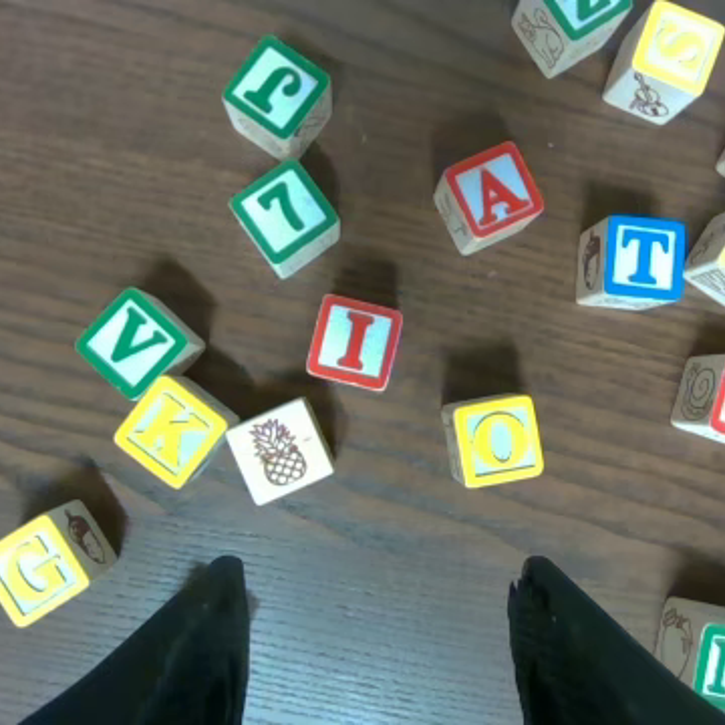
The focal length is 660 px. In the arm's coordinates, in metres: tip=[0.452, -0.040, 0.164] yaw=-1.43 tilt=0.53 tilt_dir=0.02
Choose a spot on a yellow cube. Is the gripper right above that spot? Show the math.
Yellow cube: at (176, 425)
Where the gripper would land: (341, 475)
Offset right in the image ≈ -0.060 m
Offset up in the image ≈ 0.020 m
Image right, in the arm's axes = (cos(yaw), sin(yaw)) = (cos(-1.43), sin(-1.43)) = (0.140, -0.990)
Image up, in the arm's axes = (-sin(yaw), cos(yaw)) = (0.990, 0.140)
Move = offset right · image right + offset up · image up = -0.060 · (0.140, -0.990) + 0.020 · (0.990, 0.140) = (0.011, 0.062) m
Target = tip + move = (0.452, -0.040) + (0.011, 0.062) = (0.463, 0.022) m
Distance to move = √(0.011² + 0.062²) = 0.063 m
Lined up (within 0.02 m)? 0.063 ≥ 0.02, so no
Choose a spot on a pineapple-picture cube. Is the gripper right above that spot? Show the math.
Pineapple-picture cube: at (278, 444)
Where the gripper would land: (341, 475)
Offset right in the image ≈ -0.023 m
Offset up in the image ≈ 0.013 m
Image right, in the arm's axes = (cos(yaw), sin(yaw)) = (cos(-1.43), sin(-1.43)) = (0.140, -0.990)
Image up, in the arm's axes = (-sin(yaw), cos(yaw)) = (0.990, 0.140)
Move = offset right · image right + offset up · image up = -0.023 · (0.140, -0.990) + 0.013 · (0.990, 0.140) = (0.010, 0.025) m
Target = tip + move = (0.452, -0.040) + (0.010, 0.025) = (0.462, -0.015) m
Distance to move = √(0.010² + 0.025²) = 0.027 m
Lined up (within 0.02 m)? 0.027 ≥ 0.02, so no
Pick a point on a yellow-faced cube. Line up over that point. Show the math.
Yellow-faced cube: at (55, 554)
Where the gripper would land: (341, 475)
Offset right in the image ≈ -0.102 m
Offset up in the image ≈ -0.026 m
Image right, in the arm's axes = (cos(yaw), sin(yaw)) = (cos(-1.43), sin(-1.43)) = (0.140, -0.990)
Image up, in the arm's axes = (-sin(yaw), cos(yaw)) = (0.990, 0.140)
Move = offset right · image right + offset up · image up = -0.102 · (0.140, -0.990) + (-0.026) · (0.990, 0.140) = (-0.040, 0.097) m
Target = tip + move = (0.452, -0.040) + (-0.040, 0.097) = (0.412, 0.057) m
Distance to move = √((-0.040)² + 0.097²) = 0.105 m
Lined up already (within 0.02 m)? 0.105 ≥ 0.02, so no
